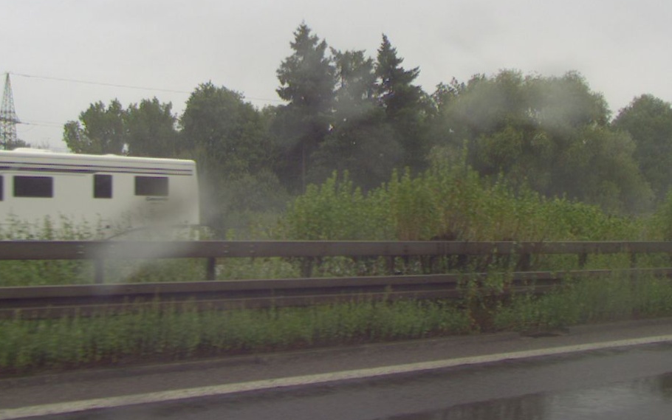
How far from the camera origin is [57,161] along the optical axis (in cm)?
1863

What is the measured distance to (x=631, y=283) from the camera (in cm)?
1214

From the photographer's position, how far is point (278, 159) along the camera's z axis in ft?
228

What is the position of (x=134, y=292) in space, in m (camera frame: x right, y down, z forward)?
(-2.05, 0.80, 7.18)

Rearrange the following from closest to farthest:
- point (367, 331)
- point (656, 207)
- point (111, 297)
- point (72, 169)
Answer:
point (111, 297), point (367, 331), point (656, 207), point (72, 169)

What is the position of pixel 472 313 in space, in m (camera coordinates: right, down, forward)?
(1.78, 1.32, 9.95)

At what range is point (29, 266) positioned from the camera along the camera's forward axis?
26.1 feet

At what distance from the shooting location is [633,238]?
1278 cm

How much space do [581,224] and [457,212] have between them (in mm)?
4764

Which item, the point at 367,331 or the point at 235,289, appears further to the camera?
the point at 367,331

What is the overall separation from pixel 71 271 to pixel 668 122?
7206cm

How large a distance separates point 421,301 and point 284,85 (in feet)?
201

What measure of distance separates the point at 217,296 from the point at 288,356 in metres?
0.98

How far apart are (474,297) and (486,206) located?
1.65m

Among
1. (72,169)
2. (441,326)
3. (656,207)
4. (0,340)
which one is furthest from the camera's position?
(72,169)

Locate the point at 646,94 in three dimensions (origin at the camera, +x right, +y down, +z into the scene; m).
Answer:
(31.53, -11.38, 79.35)

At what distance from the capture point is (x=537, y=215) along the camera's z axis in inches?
431

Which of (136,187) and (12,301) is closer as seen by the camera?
(12,301)

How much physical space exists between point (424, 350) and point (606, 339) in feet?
8.65

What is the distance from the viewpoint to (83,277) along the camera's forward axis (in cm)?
784

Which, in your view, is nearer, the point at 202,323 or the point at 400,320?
the point at 202,323

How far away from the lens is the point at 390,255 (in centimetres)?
1171

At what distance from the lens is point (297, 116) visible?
6677cm
